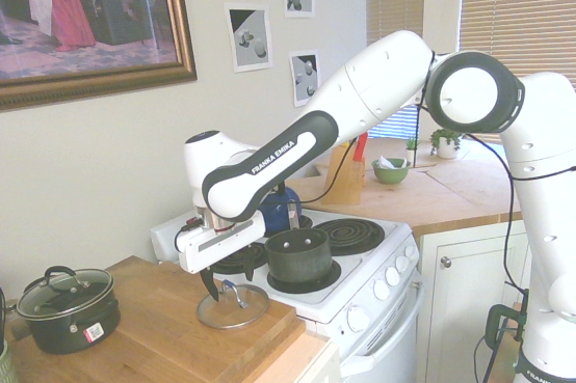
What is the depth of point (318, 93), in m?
0.641
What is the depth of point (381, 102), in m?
0.610
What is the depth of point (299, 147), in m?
0.628
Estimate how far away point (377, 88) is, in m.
0.599
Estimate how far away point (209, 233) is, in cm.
81.5
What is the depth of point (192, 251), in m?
0.799
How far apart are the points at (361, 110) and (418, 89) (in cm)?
8.8
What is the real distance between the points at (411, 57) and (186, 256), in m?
0.525
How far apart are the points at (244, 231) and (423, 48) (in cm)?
49.7
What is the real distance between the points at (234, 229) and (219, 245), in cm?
4.6
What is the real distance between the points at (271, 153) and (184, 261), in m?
0.304
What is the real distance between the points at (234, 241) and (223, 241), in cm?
2.9
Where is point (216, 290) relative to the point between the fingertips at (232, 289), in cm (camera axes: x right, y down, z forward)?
-2.5, -0.5, -4.6
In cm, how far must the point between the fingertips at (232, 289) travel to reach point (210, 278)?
8.1
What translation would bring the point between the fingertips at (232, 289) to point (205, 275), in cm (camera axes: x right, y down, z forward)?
-4.4, -3.9, -6.9
